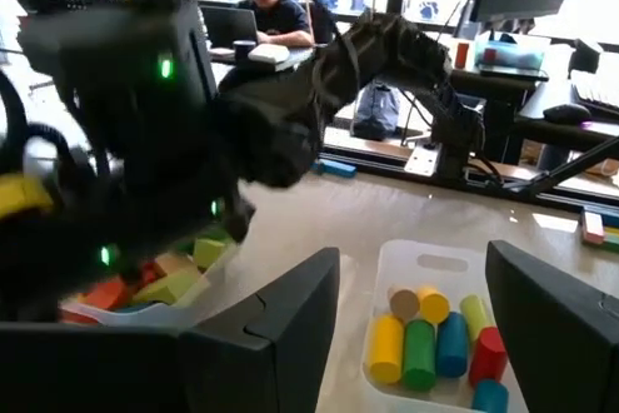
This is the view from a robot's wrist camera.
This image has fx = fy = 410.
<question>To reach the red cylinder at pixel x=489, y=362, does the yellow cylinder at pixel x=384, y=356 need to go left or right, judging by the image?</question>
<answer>right</answer>
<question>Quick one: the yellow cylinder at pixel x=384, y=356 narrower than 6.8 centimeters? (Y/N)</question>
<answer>Y</answer>
